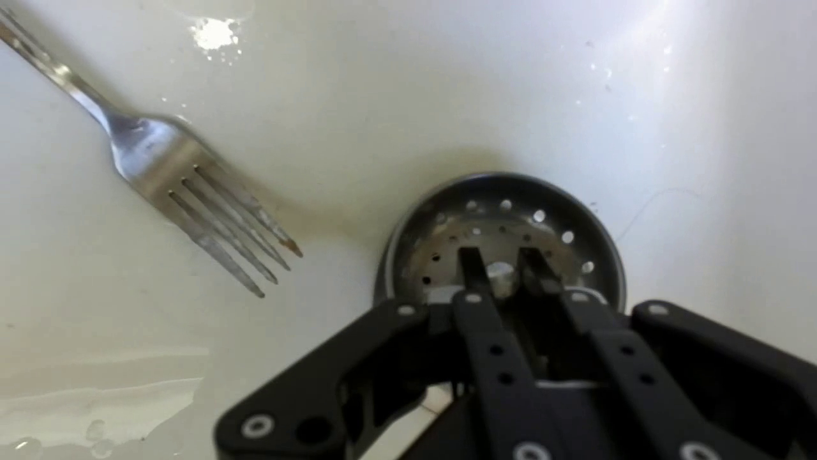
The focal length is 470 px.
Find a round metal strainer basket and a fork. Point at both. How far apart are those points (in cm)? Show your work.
Round metal strainer basket: at (494, 211), depth ≈ 18.8 cm
Fork: at (166, 163), depth ≈ 16.6 cm
Offset in the image plane ≈ 12.2 cm
Depth offset = 18.8 − 16.6 = 2.2 cm
Straight-line distance = √(offset in the image plane² + depth offset²) = √(12.2² + 2.2²) = 12.4 cm
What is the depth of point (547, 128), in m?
0.217
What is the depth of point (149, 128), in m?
0.164
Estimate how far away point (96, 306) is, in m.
0.163
